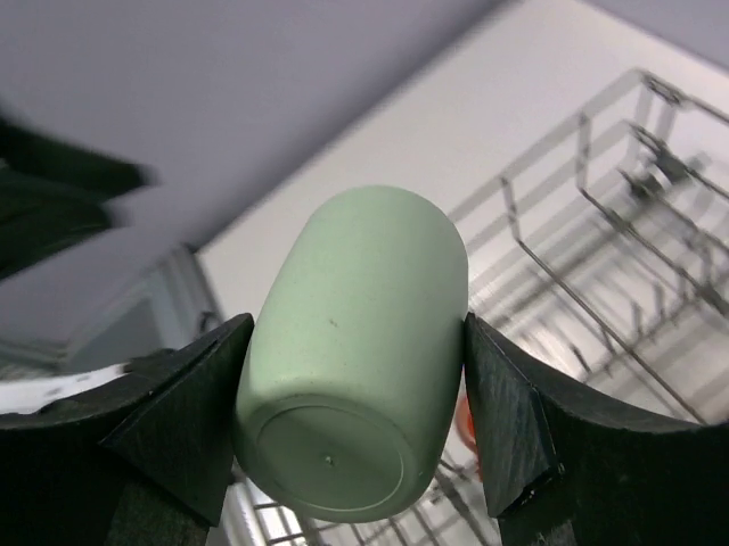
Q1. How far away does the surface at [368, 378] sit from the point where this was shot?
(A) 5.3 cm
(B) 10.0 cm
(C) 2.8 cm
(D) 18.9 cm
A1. B

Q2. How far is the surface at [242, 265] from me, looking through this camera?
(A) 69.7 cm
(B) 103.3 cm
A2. A

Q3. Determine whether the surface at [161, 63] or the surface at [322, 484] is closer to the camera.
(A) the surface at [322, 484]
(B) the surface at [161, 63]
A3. A

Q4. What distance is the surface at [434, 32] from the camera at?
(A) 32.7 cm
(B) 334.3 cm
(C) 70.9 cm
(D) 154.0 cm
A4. C

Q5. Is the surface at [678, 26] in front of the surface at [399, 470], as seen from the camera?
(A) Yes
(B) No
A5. B

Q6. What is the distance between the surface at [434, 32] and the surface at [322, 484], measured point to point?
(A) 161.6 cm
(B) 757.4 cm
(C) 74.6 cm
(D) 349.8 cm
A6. C

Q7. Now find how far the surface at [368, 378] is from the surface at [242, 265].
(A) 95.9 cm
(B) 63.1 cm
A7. B

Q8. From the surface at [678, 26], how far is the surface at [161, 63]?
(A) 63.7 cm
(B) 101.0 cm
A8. A

